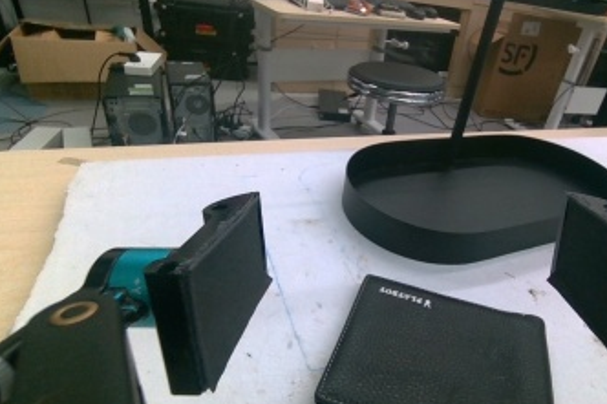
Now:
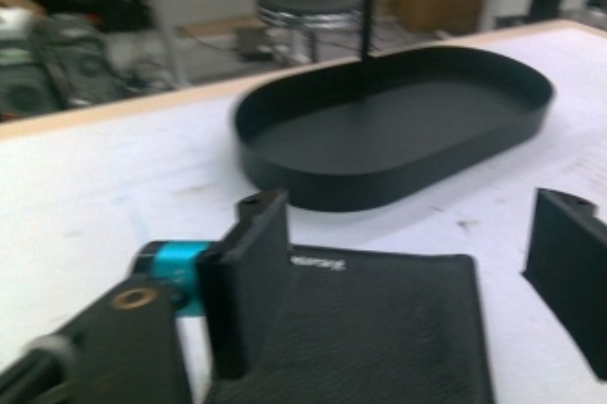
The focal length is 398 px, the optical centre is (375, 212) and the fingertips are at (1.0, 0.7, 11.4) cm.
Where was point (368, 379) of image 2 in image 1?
[450, 397]
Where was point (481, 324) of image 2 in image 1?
[549, 375]
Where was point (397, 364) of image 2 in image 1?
[475, 391]
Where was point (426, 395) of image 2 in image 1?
out of view
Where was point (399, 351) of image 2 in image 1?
[477, 382]
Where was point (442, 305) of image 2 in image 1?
[515, 353]
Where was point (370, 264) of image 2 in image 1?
[453, 307]
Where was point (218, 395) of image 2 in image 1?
[330, 383]
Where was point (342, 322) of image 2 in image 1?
[430, 349]
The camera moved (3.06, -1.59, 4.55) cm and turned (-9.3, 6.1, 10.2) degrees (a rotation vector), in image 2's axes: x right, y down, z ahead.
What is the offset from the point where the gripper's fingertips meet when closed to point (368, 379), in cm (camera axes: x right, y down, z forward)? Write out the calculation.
Same point in image 1: (450, 397)
Lens distortion: small
With the camera's turn undone = (450, 397) rotated by (9.3, -6.1, -10.2) degrees = (428, 310)
Shift in y = 310 - 379 = -69 px
Pixels from centre = 310 - 212 = 98 px
Depth = (focal length * move down - pixels from centre * move ahead) / shift = (398 * (-1.59) - 98 * 4.55) / (-69) = (-632.82 - 445.9) / (-69) = -1078.72 / (-69) = 15.6 cm
Right of the camera = (x - centre x) * depth / focal length = (368 - 375) * 15.6 / 398 = -0.3 cm
Down from the camera = (y - centre y) * depth / focal length = (379 - 212) * 15.6 / 398 = 6.5 cm
Offset = (right, down, depth) - fingertips = (-0.3, 6.5, 15.6) - (1.0, 0.7, 11.4) = (-1.3, 5.8, 4.2) cm
Between the fingers? no
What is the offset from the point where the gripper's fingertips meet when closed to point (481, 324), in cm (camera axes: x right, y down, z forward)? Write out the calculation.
Same point in image 1: (549, 375)
Lens distortion: small
With the camera's turn undone = (549, 375) rotated by (9.3, -6.1, -10.2) degrees = (513, 273)
Shift in y = 273 - 324 = -51 px
Pixels from centre = 273 - 212 = 61 px
Depth = (focal length * move down - pixels from centre * move ahead) / shift = (398 * (-1.59) - 61 * 4.55) / (-51) = (-632.82 - 277.55) / (-51) = -910.37 / (-51) = 17.9 cm
Right of the camera = (x - centre x) * depth / focal length = (481 - 375) * 17.9 / 398 = 4.8 cm
Down from the camera = (y - centre y) * depth / focal length = (324 - 212) * 17.9 / 398 = 5.0 cm
Offset = (right, down, depth) - fingertips = (4.8, 5.0, 17.9) - (1.0, 0.7, 11.4) = (3.8, 4.3, 6.5) cm
Between the fingers? no
